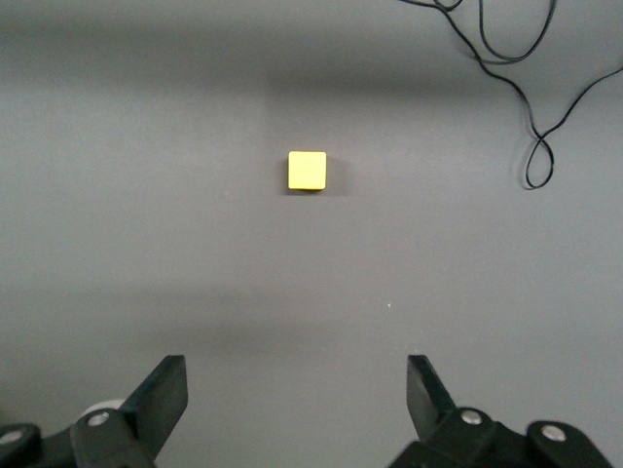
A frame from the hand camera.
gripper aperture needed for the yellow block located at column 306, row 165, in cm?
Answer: About 5.1 centimetres
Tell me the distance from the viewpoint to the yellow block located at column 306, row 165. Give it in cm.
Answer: About 51.8 centimetres
